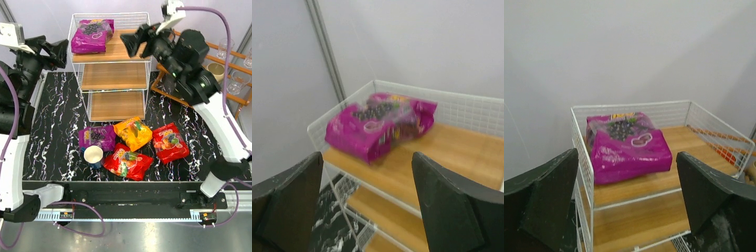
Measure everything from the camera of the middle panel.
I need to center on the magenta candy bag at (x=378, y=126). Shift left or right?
right

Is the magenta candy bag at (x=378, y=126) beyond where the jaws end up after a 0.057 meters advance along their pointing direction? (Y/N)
Y

